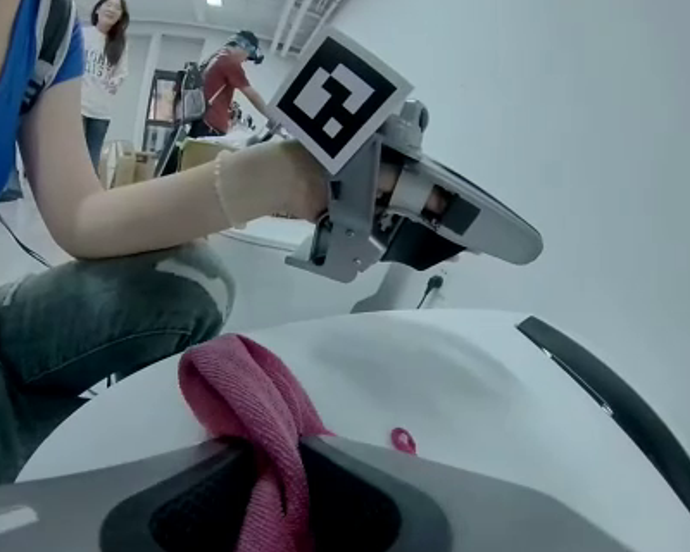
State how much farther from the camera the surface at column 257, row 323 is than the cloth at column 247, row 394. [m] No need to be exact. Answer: 0.66m
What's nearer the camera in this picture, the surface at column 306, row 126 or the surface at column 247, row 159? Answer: The surface at column 306, row 126
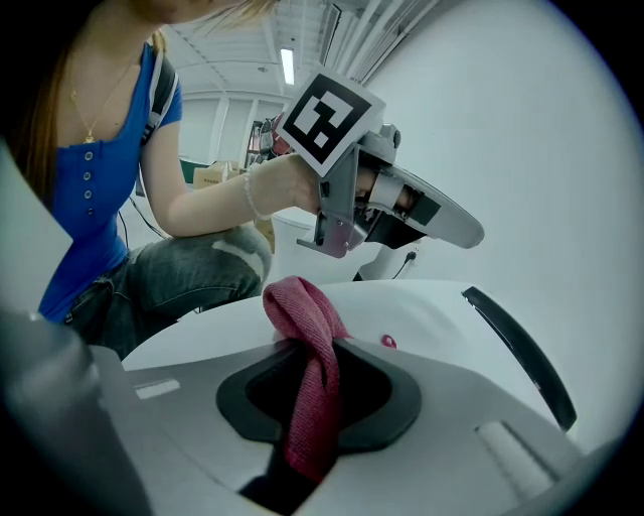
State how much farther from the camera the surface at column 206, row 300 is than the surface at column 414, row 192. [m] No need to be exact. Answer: 0.12m
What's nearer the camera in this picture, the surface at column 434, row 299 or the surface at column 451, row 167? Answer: The surface at column 434, row 299
